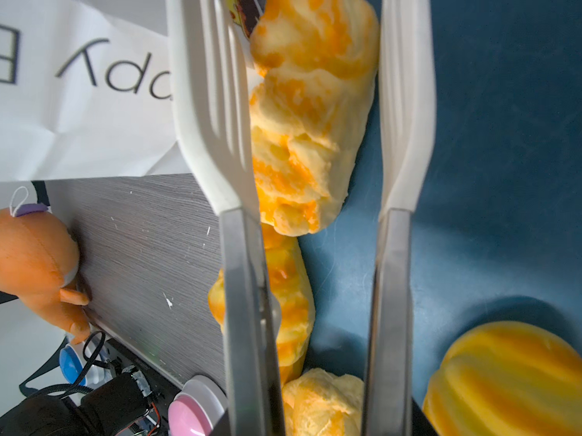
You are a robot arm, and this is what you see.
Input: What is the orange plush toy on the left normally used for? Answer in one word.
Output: Play
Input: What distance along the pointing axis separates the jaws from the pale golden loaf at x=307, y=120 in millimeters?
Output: Roughly 64 millimeters ahead of the tips.
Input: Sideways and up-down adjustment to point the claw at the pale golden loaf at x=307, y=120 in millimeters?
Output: Jog 6 millimeters left and 78 millimeters up.
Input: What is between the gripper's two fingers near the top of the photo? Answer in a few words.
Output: A bread-like roll
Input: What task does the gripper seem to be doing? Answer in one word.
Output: Picking
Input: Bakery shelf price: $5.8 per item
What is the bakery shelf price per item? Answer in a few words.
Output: $5.8 per item
